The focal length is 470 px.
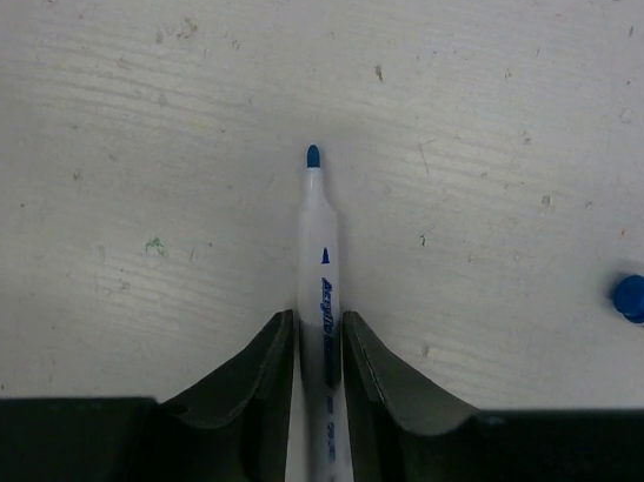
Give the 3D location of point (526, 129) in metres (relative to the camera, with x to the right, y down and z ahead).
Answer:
(0.063, -0.034, 0.141)

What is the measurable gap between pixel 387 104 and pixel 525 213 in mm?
55

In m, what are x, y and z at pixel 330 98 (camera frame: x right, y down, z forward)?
(0.003, -0.044, 0.141)

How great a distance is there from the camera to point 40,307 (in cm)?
15.3

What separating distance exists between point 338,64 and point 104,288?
10.4cm

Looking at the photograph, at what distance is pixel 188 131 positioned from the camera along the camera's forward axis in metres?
0.143

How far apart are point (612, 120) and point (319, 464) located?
0.144m

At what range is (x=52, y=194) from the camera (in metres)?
0.147

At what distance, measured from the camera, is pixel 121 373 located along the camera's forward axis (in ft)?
0.511

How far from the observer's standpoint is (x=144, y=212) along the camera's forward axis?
0.482ft

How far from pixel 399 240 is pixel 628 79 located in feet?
0.276

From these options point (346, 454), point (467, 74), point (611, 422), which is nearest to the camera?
point (611, 422)

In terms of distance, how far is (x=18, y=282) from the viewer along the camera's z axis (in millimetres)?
151

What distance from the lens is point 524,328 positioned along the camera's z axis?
0.495 feet

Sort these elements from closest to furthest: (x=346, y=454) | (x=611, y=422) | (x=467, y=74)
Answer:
1. (x=611, y=422)
2. (x=467, y=74)
3. (x=346, y=454)

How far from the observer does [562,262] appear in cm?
14.7

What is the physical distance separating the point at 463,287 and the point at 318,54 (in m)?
0.086

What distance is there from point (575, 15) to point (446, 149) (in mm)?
54

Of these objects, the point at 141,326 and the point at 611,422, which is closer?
the point at 611,422

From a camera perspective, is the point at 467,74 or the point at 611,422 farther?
the point at 467,74

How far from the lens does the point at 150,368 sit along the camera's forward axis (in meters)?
0.155

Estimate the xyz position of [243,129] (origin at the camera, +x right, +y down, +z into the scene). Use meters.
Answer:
(-0.024, -0.034, 0.143)
